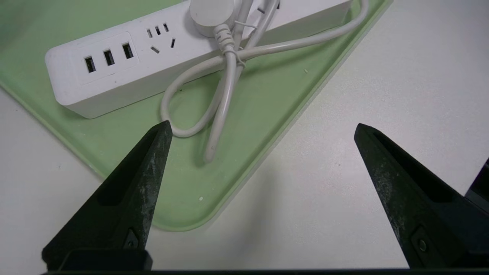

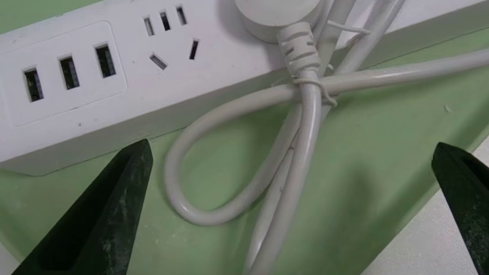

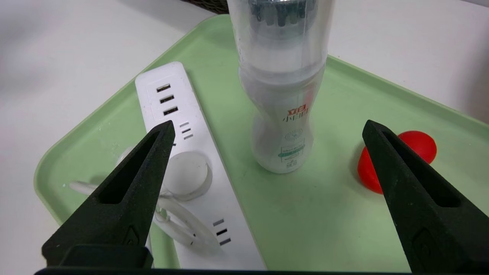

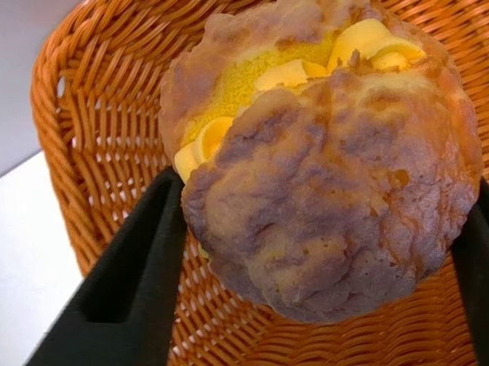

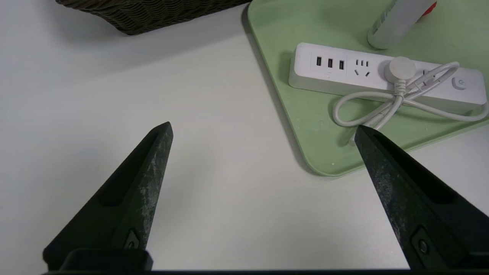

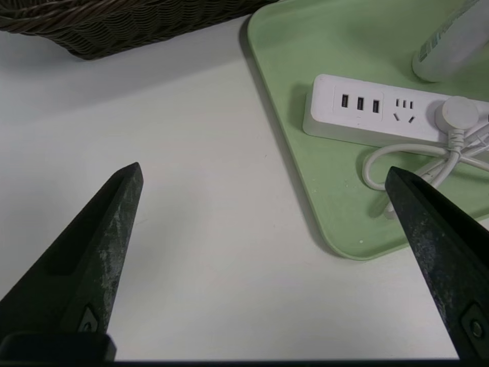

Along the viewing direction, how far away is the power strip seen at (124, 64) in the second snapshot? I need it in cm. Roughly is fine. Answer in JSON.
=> {"value_cm": 14}
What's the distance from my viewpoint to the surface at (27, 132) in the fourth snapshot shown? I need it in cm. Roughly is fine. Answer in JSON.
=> {"value_cm": 32}
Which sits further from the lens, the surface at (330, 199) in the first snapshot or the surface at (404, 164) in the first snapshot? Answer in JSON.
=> {"value": "surface at (330, 199) in the first snapshot"}
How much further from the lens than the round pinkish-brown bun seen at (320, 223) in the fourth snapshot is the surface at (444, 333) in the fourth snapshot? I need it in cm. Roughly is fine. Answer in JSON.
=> {"value_cm": 8}
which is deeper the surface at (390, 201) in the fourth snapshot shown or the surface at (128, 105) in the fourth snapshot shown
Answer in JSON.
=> {"value": "surface at (128, 105) in the fourth snapshot shown"}
